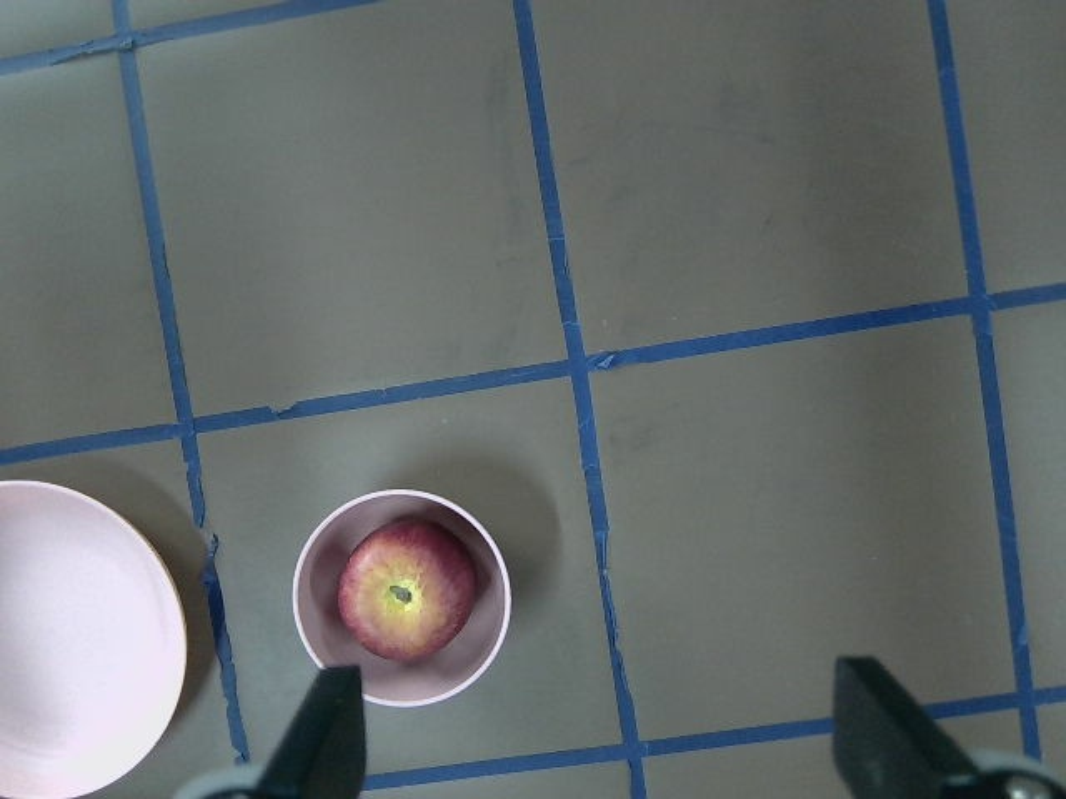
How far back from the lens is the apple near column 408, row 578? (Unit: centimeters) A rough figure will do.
~41 cm
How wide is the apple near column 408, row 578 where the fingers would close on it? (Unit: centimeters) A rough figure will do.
~7 cm
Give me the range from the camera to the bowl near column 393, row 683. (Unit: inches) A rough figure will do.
~17 in
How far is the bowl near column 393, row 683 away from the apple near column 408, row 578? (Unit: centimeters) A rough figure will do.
~7 cm
